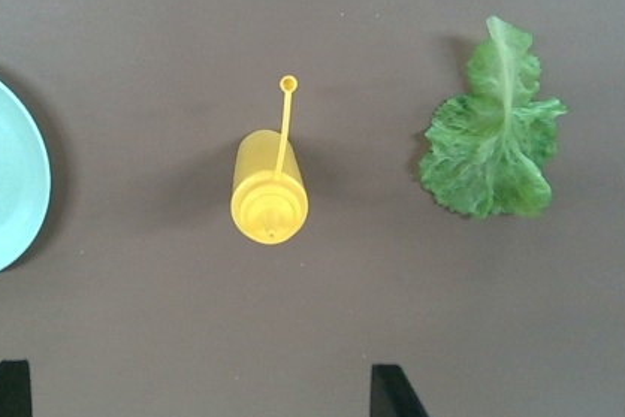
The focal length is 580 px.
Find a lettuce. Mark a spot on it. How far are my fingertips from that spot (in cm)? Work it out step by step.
Where the fingertips would meet: at (206, 377), depth ~ 16.4 cm
Lettuce: at (492, 147), depth ~ 46.8 cm
Ahead = object depth - fingertip depth = 46.8 - 16.4 = 30.4 cm
Right of the fingertips ~ 21.2 cm
Down from the fingertips ~ -7.6 cm
Distance = sqrt(ahead**2 + right**2 + down**2) = sqrt(30.4**2 + 21.2**2 + (-7.6)**2) = 37.8 cm
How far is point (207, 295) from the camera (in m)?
0.524
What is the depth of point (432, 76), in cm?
47.5
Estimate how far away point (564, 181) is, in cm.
49.6
